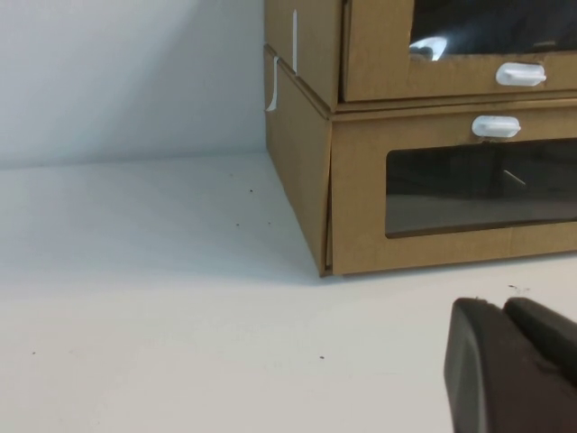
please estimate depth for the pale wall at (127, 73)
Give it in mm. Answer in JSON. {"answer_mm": 713}
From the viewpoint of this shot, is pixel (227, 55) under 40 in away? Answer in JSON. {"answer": true}
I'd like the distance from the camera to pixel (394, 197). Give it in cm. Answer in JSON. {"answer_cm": 46.2}
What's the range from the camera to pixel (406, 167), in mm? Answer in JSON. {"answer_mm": 450}
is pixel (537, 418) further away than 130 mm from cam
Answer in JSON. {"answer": false}
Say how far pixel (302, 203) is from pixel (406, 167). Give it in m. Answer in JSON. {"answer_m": 0.135}
